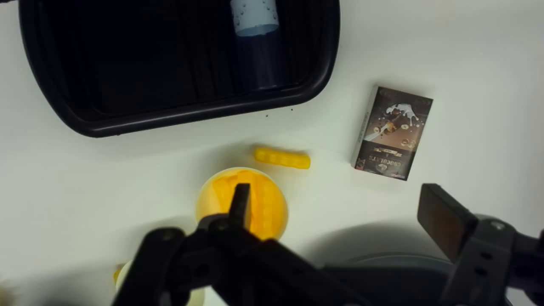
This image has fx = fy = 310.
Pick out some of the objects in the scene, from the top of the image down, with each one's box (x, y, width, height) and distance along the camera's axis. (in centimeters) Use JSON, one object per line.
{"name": "black tray", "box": [19, 0, 321, 137], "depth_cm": 28.3}
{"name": "yellow plastic stick", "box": [254, 147, 57, 22], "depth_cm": 28.4}

